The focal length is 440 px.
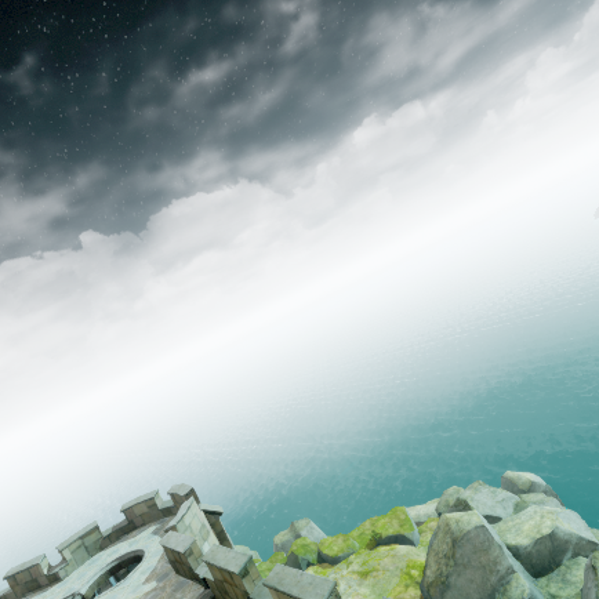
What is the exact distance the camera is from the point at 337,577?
2685cm

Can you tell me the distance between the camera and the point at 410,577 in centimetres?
2435

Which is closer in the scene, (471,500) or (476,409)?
(471,500)

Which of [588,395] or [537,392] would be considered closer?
[588,395]

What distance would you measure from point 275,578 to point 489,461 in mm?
55399

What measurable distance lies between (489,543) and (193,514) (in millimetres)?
14744

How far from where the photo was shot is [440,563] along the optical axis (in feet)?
72.7

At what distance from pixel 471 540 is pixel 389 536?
26.2ft

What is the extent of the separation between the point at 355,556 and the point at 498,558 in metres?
10.2

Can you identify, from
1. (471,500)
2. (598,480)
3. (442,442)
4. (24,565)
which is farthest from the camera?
(442,442)

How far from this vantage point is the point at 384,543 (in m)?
28.3

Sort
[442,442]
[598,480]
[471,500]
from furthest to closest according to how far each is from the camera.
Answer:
[442,442], [598,480], [471,500]

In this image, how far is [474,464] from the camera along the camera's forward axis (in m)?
58.8

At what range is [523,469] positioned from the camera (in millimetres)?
50666

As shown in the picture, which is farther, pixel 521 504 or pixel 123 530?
pixel 521 504

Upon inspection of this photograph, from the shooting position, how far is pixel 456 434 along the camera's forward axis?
7186 centimetres

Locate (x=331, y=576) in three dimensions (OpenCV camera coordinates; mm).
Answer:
(2047, 18197, 27216)

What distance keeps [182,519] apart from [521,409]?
234ft

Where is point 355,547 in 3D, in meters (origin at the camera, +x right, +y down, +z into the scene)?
(3.74, 17.13, 28.88)

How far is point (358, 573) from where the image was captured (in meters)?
26.4

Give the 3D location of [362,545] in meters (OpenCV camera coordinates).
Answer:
(4.23, 17.13, 29.07)

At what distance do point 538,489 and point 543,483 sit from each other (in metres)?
1.22

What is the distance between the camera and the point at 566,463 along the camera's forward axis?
1896 inches
